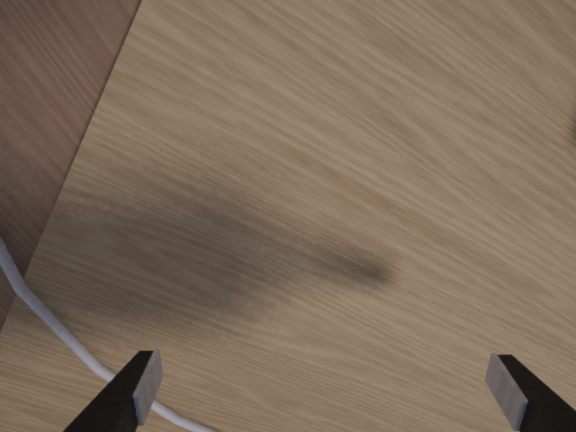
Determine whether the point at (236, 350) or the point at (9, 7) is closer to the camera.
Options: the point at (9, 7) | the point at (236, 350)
the point at (9, 7)

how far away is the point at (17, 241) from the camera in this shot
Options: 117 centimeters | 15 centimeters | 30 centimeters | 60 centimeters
15 centimeters

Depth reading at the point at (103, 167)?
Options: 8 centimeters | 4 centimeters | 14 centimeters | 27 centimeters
14 centimeters

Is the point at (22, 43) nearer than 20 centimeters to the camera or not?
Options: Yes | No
Yes

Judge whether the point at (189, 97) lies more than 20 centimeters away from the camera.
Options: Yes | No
No

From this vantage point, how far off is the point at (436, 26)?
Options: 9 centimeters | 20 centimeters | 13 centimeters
13 centimeters

